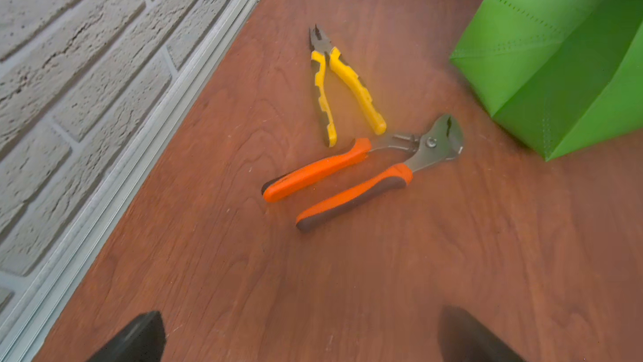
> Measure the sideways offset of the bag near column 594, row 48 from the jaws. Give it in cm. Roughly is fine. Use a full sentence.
Measured left/right from the fingertips, the bag near column 594, row 48 sits 21 cm right.
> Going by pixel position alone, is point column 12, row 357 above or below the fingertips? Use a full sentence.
Point column 12, row 357 appears below the fingertips in the picture.
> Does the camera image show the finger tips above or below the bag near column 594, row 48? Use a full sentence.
The finger tips appear below the bag near column 594, row 48 in the camera image.
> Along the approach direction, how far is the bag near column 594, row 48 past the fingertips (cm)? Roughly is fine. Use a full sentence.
The along-axis distance from the fingertips to the bag near column 594, row 48 works out to 16 cm.
